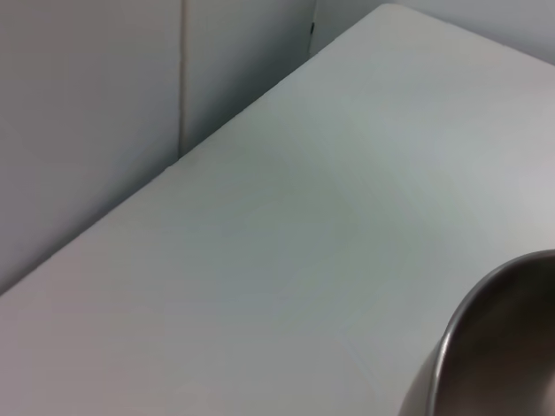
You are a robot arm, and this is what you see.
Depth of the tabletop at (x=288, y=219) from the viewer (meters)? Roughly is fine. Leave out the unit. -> 0.43
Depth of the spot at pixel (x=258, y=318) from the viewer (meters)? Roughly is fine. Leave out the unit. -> 0.36
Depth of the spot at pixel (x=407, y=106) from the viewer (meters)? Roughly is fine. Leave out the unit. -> 0.55
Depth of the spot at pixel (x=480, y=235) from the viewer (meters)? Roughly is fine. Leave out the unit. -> 0.44
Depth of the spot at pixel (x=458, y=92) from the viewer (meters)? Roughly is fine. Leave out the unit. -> 0.58
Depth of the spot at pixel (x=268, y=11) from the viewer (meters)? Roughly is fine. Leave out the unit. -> 0.56
